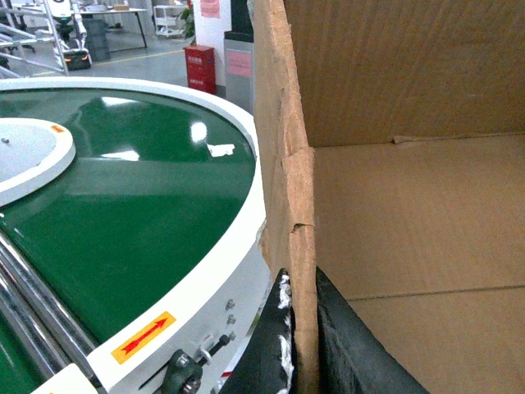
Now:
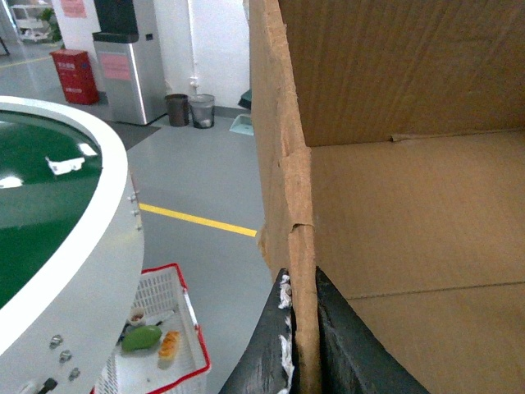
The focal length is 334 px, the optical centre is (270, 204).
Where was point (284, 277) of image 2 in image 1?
on the gripper
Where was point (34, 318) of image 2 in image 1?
[222, 281]
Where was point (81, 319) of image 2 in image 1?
[244, 291]
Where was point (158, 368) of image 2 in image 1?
hidden
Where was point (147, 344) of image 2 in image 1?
hidden
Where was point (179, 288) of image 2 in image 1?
hidden
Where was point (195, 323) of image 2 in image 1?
hidden
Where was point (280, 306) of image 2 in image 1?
on the gripper
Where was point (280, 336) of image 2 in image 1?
on the gripper
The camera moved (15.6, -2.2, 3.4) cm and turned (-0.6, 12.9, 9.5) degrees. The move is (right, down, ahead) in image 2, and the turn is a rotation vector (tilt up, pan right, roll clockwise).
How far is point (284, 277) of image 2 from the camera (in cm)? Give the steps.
Match in image 1: it moves with the camera, so can't triangulate
Depth: about 8.5 cm
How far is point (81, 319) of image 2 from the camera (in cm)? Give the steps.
Match in image 1: (244, 291)
Lens distortion: small
Corrected for the turn = (244, 291) rotated by (0.6, -12.9, -9.5) degrees = (182, 300)
Shift in x = 182 - 81 = 101 px
Pixels from centre = 182 - 270 = -88 px
Depth = (focal length * move right - pixels from centre * move ahead) / shift = (334 * 15.6 - (-88) * 3.4) / 101 = (5210.4 - (-299.2)) / 101 = 5509.6 / 101 = 54.6 cm
